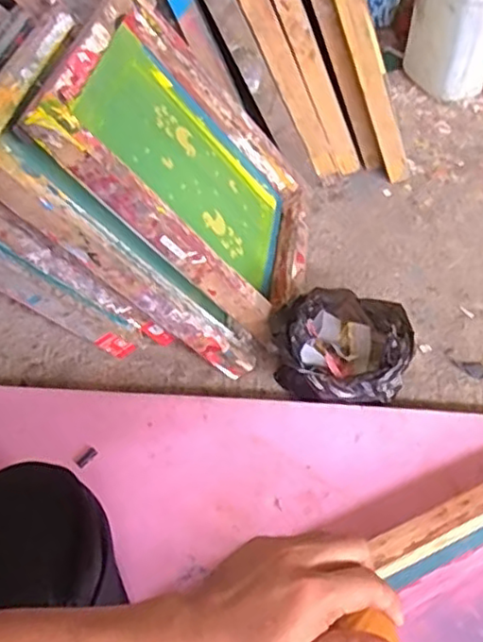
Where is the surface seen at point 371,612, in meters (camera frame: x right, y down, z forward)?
(0.082, 0.184, 0.421)

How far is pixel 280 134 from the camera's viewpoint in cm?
105.1

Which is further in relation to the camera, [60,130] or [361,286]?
[361,286]

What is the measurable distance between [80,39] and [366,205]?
1.858ft

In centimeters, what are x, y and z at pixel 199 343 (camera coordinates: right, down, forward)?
(-5.4, 2.7, 83.2)

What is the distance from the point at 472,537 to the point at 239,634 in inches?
16.66

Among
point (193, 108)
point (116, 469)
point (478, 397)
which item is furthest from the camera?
point (193, 108)

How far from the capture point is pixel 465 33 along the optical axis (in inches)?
47.71

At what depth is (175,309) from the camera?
790mm

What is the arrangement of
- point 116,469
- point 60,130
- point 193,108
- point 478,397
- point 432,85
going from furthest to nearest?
point 432,85
point 193,108
point 478,397
point 116,469
point 60,130

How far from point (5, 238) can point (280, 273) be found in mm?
400

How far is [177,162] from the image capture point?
2.879 feet

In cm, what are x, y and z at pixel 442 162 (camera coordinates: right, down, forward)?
(37.8, -29.9, 120.0)

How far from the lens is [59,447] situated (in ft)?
2.59

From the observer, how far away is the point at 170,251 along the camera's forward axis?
78.6 centimetres

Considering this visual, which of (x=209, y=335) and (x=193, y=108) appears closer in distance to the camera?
(x=209, y=335)

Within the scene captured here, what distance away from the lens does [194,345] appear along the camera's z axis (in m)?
0.83

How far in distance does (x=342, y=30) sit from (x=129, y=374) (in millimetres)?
613

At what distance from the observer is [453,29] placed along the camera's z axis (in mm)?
1228

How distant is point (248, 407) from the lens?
83.2 centimetres

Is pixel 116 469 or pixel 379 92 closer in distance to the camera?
pixel 116 469

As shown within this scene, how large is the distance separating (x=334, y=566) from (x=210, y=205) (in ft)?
1.96

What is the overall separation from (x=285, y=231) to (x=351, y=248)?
0.12 meters
